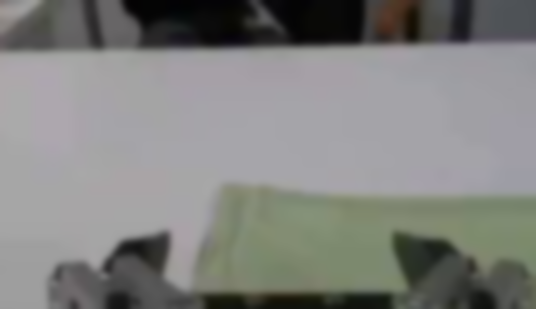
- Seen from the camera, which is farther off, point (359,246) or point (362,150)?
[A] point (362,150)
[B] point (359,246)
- A
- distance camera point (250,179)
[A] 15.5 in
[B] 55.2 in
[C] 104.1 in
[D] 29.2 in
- A
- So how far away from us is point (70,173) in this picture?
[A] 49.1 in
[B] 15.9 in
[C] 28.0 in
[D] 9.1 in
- B
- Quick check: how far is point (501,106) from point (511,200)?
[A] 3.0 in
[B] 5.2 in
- B
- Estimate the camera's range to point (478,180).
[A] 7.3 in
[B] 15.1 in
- B
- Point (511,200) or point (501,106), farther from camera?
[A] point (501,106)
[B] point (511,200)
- A
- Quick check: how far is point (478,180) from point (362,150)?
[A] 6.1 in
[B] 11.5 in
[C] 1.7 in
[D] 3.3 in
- D
